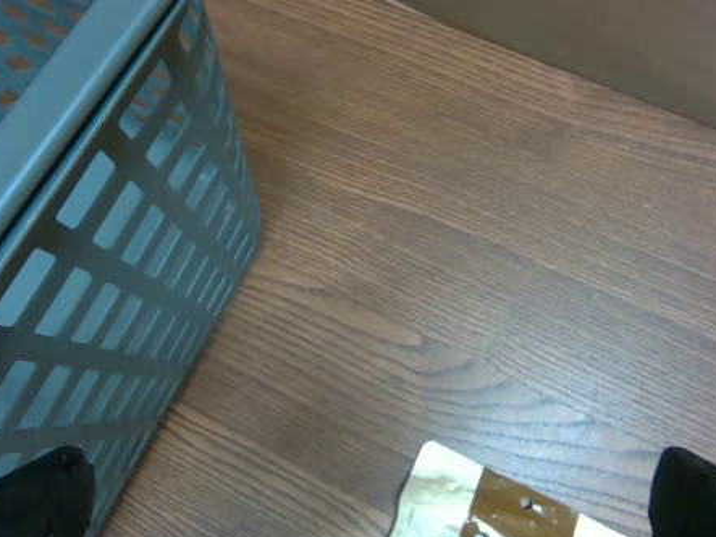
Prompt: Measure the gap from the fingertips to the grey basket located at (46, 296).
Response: Approximately 14.6 cm

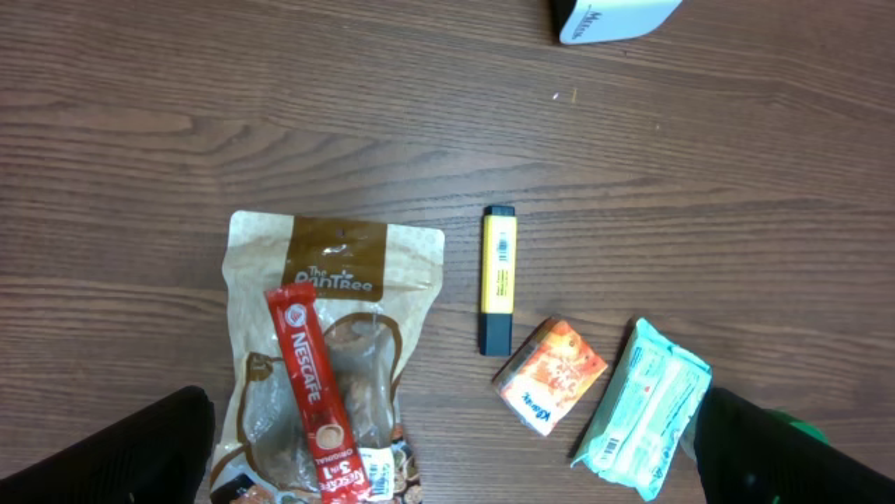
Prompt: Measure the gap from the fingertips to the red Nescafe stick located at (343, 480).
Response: Approximately 25.4 cm

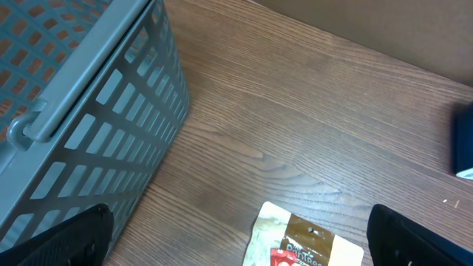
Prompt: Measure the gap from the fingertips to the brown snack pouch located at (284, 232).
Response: Approximately 28.2 cm

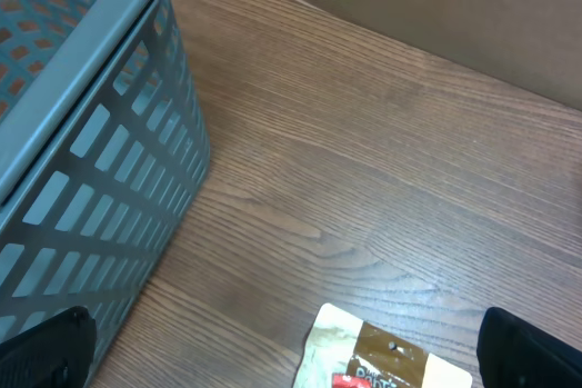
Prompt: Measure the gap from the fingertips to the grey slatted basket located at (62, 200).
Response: Approximately 13.5 cm

